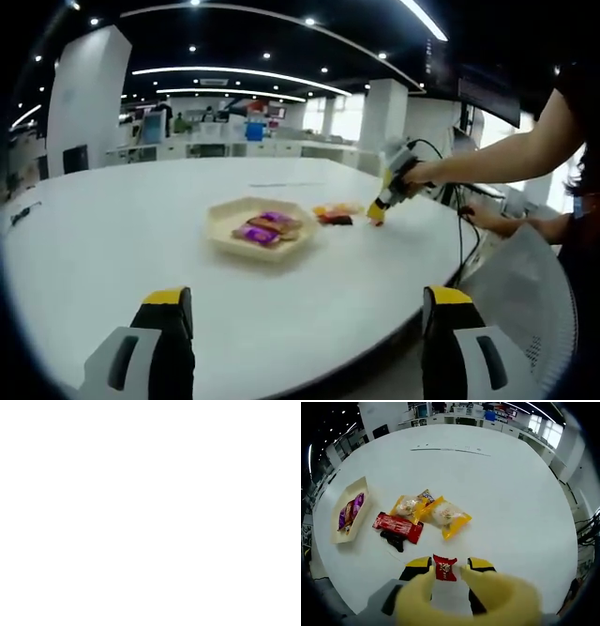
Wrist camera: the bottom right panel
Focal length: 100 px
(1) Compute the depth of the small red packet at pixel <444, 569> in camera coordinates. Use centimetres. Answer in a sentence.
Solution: From the viewpoint of this photo, the small red packet at pixel <444, 569> is 11.3 centimetres away.
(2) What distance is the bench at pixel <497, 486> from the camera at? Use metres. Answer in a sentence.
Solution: The bench at pixel <497, 486> lies at roughly 0.201 metres from the camera.
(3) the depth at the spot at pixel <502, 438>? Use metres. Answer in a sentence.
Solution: Measured from the camera, the spot at pixel <502, 438> is 0.414 metres away.
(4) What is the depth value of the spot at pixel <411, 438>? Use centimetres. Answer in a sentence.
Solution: The spot at pixel <411, 438> lies at roughly 37.8 centimetres from the camera.
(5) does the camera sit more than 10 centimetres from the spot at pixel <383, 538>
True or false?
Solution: True.
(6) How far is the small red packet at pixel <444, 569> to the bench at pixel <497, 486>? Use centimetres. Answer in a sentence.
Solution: From the small red packet at pixel <444, 569> to the bench at pixel <497, 486> it is 20.0 centimetres.
